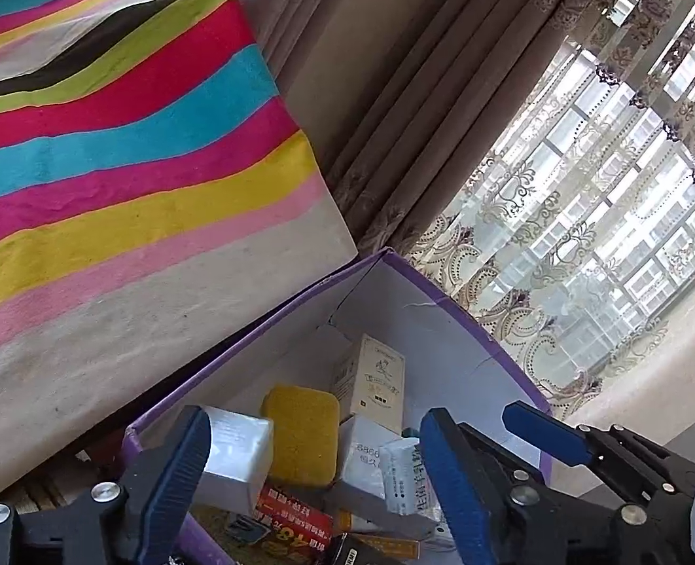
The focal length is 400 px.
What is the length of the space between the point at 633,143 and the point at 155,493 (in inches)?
42.51

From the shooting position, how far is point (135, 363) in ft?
0.57

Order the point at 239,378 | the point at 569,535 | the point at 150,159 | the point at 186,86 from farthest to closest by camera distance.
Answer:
the point at 186,86, the point at 150,159, the point at 239,378, the point at 569,535

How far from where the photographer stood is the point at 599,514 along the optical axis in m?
0.07

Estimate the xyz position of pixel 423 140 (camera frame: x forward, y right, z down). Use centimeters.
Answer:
(88.8, 17.9, -32.9)

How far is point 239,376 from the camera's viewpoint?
0.27 metres

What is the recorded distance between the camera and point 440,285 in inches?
44.90

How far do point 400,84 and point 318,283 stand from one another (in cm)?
77.9

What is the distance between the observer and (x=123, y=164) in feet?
0.90

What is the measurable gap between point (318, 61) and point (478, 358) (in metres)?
0.62

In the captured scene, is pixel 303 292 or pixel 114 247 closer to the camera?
pixel 114 247

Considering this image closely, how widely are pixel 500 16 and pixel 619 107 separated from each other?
0.36m

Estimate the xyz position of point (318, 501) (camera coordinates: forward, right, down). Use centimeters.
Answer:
(25.7, -1.8, 15.5)

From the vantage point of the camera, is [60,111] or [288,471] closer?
[288,471]

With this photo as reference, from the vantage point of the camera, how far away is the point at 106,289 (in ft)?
0.63

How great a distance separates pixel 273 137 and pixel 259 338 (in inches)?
8.44

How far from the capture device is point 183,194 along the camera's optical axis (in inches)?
11.42

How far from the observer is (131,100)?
0.33m

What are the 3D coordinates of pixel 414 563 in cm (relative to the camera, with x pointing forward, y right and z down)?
(28.5, 6.4, 24.0)

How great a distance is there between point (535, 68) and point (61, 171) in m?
0.90

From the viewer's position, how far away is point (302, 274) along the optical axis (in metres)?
0.30

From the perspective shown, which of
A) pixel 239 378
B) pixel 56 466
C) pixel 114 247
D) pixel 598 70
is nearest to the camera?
pixel 56 466

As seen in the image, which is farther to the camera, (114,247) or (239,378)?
(239,378)
